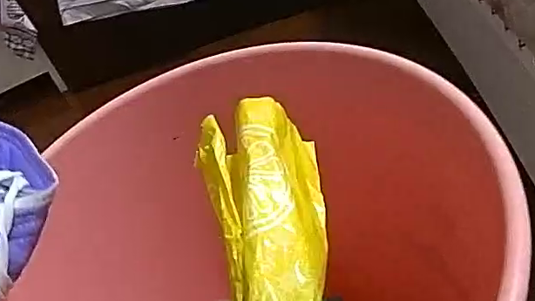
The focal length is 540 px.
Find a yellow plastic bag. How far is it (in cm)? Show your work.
Pixel: (262, 188)
Opposite edges: (232, 287), (325, 271)
Size in pixels = √((325 - 232)² + (287 - 271)²) = 94 px
Real size ≈ 2.2 cm
Distance from the camera = focal length · real size / size in pixels = 540 · 2.2 / 94 = 12.6 cm
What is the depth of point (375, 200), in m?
0.264
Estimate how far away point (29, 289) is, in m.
0.227
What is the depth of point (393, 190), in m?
0.249
